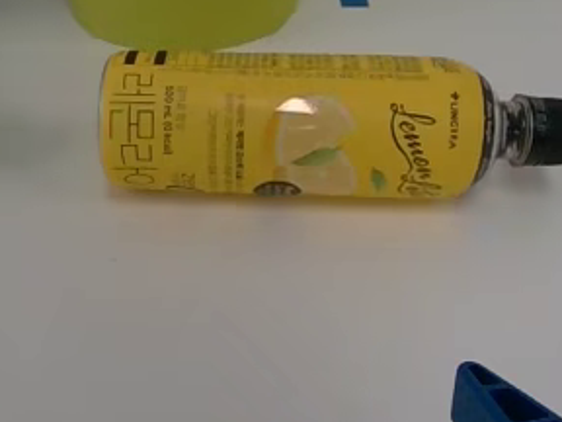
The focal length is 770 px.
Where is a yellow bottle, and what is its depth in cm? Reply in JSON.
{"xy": [289, 129], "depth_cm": 32.2}
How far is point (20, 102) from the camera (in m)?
0.44
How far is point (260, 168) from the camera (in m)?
0.33
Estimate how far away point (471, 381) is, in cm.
14.5
